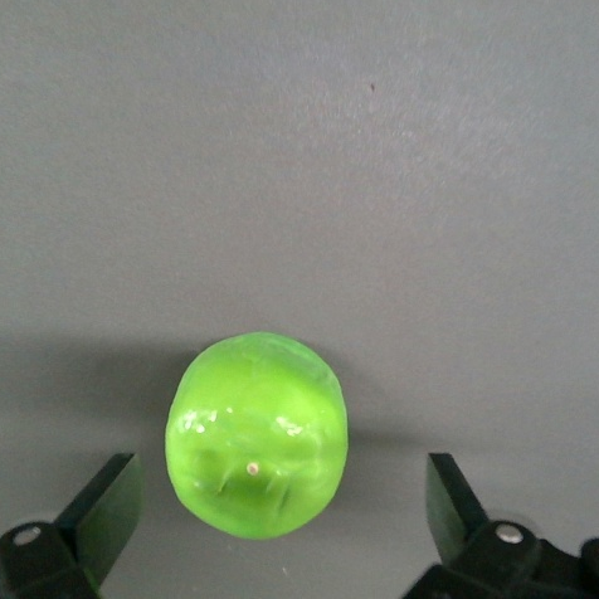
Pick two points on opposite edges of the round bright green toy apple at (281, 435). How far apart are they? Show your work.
True size ~ 6.4 cm
Edge pixels: (166, 435), (346, 435)
Size in the image = 346 - 166 = 180 px
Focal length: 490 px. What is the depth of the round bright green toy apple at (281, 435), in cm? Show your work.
Distance from the camera = focal length * true size / size in the image = 490 * 6.4 / 180 = 17.4 cm
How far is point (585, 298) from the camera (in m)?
0.239
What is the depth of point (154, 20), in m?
0.212
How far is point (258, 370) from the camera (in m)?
0.177
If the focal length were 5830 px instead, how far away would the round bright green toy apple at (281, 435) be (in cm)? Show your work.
Distance from the camera = focal length * true size / size in the image = 5830 * 6.4 / 180 = 207.3 cm
